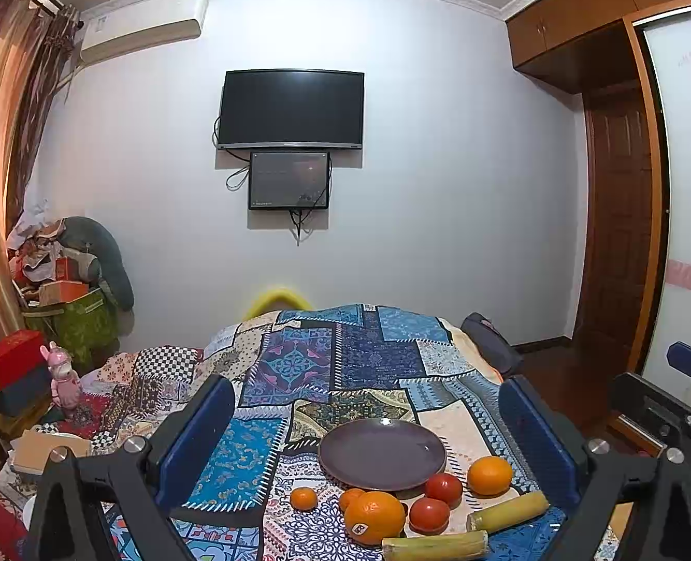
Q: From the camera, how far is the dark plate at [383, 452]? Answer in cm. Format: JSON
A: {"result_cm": 44.4}
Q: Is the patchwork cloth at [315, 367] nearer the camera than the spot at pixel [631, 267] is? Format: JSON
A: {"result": true}
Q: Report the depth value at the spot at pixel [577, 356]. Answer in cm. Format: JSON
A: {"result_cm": 185.2}
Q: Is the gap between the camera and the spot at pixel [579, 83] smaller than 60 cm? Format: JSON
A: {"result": false}
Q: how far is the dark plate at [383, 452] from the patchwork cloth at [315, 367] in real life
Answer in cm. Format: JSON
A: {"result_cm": 30.8}
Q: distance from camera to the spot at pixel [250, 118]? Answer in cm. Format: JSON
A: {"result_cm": 136.6}
